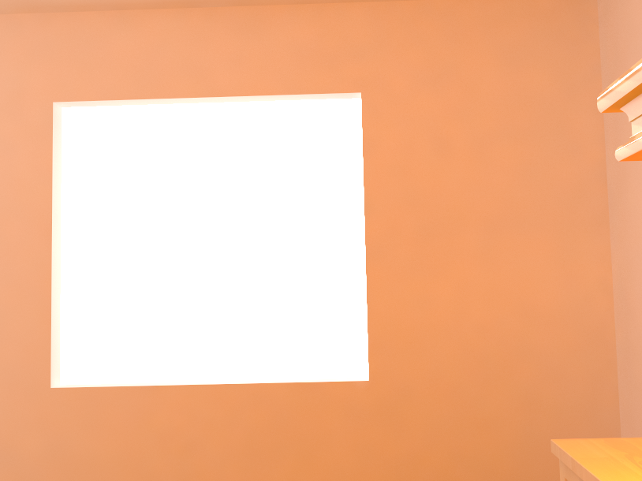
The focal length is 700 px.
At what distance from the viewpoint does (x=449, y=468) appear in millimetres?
3183

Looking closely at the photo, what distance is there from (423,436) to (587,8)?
2.16 meters

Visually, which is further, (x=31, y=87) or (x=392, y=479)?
(x=31, y=87)

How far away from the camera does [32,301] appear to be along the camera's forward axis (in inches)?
132

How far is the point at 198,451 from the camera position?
128 inches

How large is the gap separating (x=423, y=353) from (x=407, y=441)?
1.34ft

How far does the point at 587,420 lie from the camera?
10.4 ft

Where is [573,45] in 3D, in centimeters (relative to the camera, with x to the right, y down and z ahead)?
(120, -93, 327)

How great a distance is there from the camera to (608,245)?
10.5ft

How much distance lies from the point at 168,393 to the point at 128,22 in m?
1.79

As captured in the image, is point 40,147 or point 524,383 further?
point 40,147

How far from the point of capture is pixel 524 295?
10.5ft

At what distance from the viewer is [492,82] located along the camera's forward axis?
10.8ft

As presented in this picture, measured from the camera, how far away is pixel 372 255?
129 inches

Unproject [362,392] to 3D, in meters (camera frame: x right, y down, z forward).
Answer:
(0.19, 0.70, 3.23)

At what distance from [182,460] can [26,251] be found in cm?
123

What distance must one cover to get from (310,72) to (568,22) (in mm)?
1255

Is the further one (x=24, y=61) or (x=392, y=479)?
(x=24, y=61)

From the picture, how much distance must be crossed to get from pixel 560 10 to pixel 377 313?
1688mm

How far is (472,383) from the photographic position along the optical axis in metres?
3.20

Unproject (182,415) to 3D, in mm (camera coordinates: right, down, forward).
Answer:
(-639, 808, 3278)
